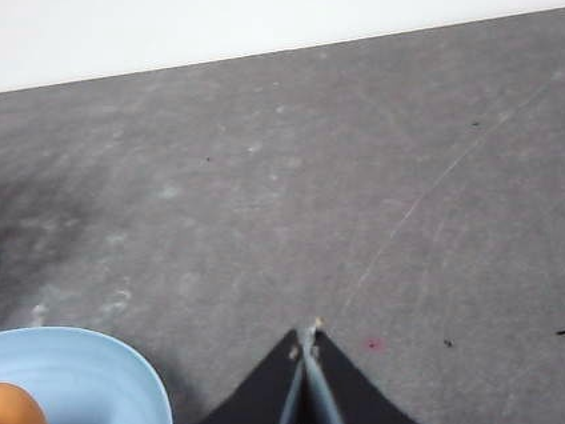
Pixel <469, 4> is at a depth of 70.1 centimeters.
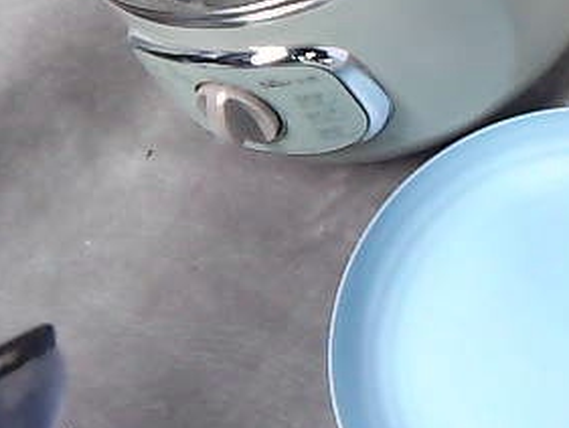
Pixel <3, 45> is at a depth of 63.1 centimeters.
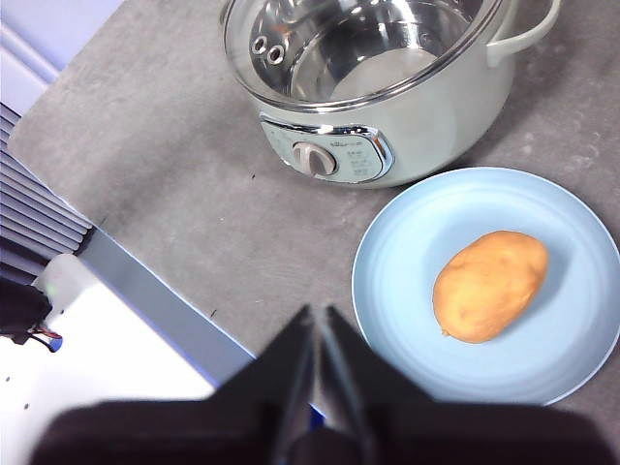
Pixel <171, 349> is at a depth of 44.4 centimeters.
